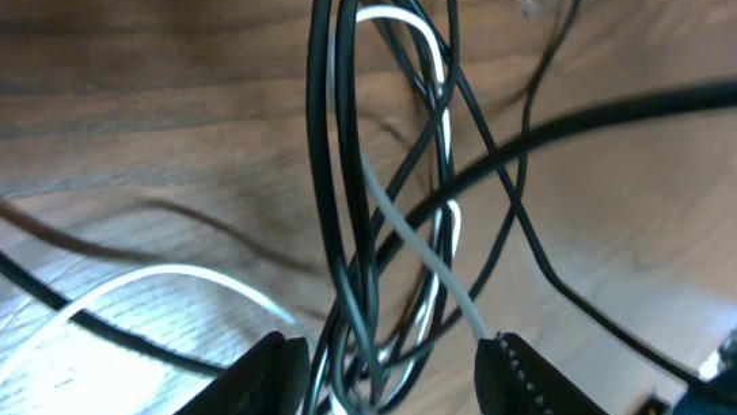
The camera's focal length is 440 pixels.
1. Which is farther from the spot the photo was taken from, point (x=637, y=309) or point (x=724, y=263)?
point (x=724, y=263)
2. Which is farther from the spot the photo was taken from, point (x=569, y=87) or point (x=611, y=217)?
point (x=611, y=217)
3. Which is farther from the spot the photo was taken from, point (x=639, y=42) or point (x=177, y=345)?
point (x=639, y=42)
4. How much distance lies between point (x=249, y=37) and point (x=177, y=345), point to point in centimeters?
12.1 cm
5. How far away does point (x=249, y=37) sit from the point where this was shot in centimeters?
16.8 cm
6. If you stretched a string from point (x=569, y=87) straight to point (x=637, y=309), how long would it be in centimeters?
25.9 cm
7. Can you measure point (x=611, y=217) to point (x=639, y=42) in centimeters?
14.1 cm
